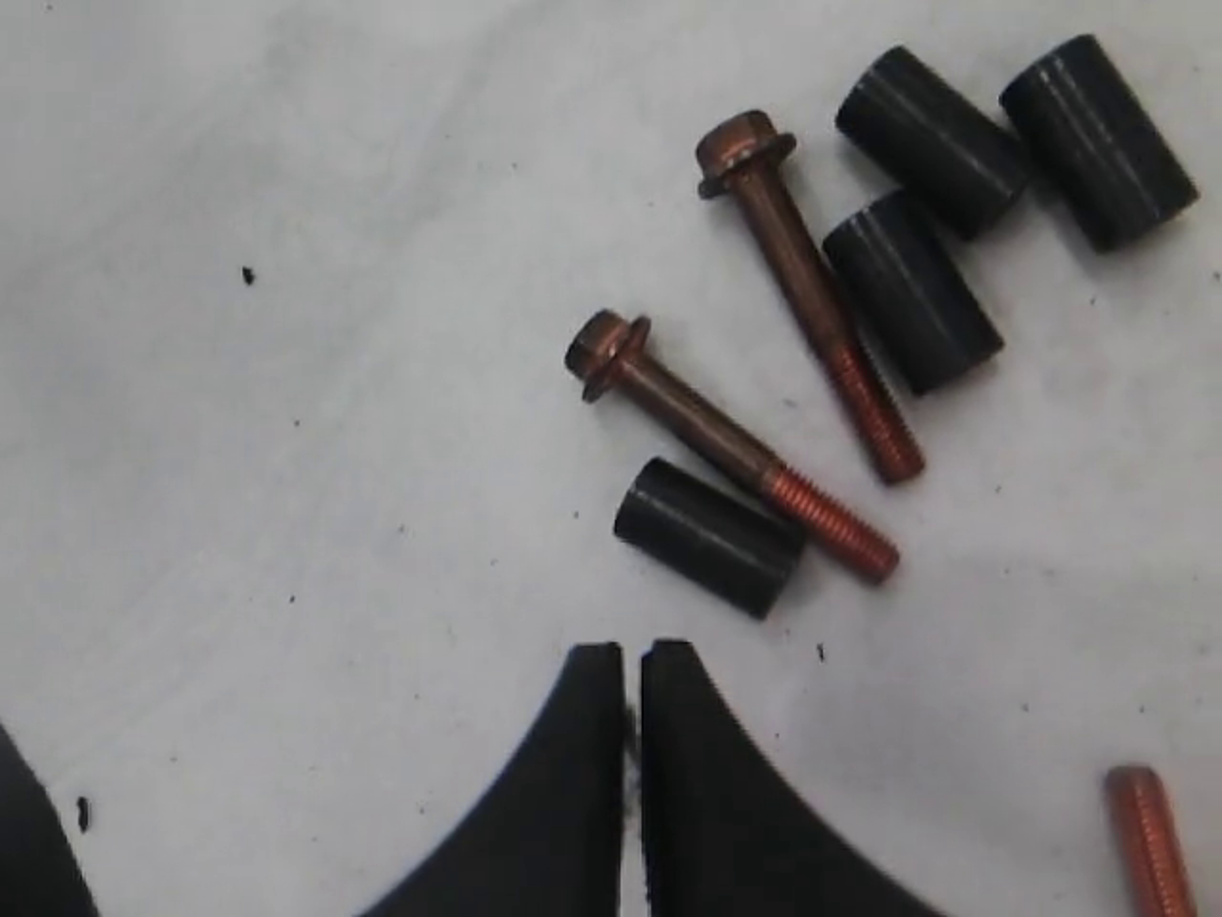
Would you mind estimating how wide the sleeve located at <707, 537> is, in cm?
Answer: 1.7 centimeters
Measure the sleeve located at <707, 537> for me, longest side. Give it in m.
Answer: 0.033 meters
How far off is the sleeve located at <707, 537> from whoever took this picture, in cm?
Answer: 17.2 centimeters
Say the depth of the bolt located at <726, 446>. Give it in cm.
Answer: 17.7 centimeters
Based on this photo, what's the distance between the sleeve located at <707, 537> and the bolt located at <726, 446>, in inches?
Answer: 0.7 inches
